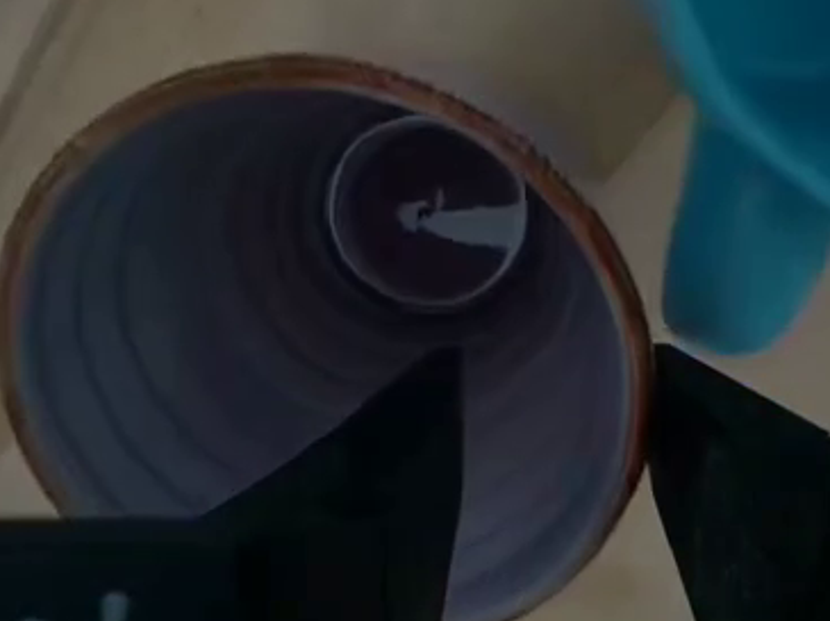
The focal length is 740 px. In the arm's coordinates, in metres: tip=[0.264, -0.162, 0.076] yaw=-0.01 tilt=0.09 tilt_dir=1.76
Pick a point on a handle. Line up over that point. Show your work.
Handle: at (753, 230)
Where the gripper would land: (540, 241)
Error right in the image ≈ 0.024 m
Error up in the image ≈ 0.025 m
Image right, in the arm's axes = (cos(yaw), sin(yaw)) = (cos(-0.01), sin(-0.01)) = (1.000, -0.010)
Image up, in the arm's axes = (-sin(yaw), cos(yaw)) = (0.010, 1.000)
Move = error right × image right + error up × image up = 0.024 × (1.000, -0.010) + 0.025 × (0.010, 1.000) = (0.024, 0.025) m
New position = tip + move = (0.264, -0.162) + (0.024, 0.025) = (0.288, -0.137) m
Distance to move = √(0.024² + 0.025²) = 0.035 m
Lined up already (within 0.02 m)? 0.035 ≥ 0.02, so no
